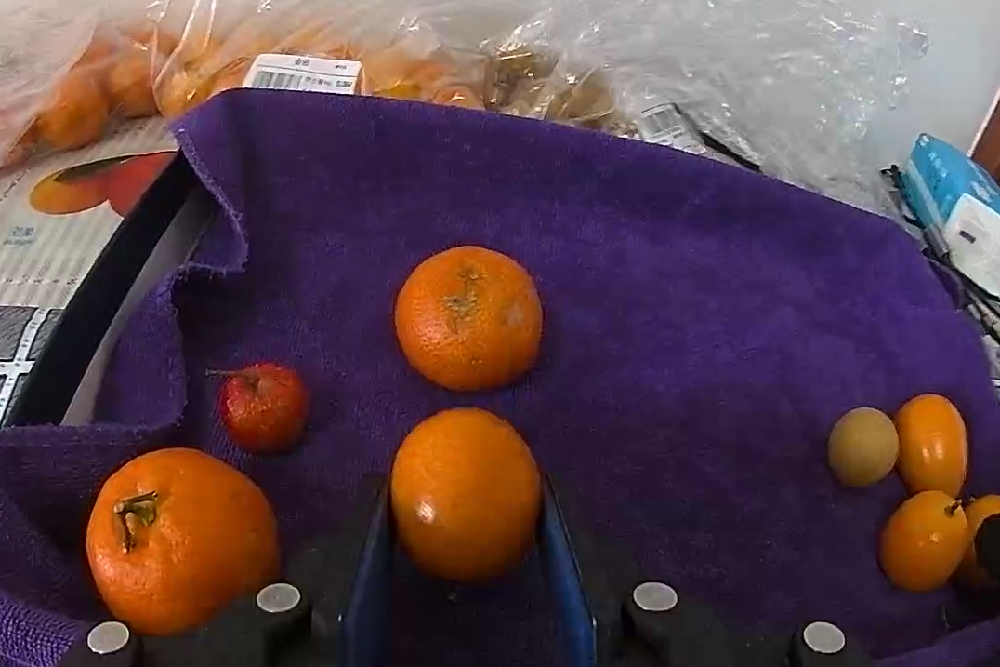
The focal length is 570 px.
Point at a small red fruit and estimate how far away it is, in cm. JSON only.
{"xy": [263, 407], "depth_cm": 13.1}
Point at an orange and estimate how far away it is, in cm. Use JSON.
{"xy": [466, 489], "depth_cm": 10.1}
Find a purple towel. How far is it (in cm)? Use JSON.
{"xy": [661, 275], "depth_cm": 21.2}
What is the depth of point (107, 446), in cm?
10.9
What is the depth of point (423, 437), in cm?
10.9
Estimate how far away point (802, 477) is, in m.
0.16
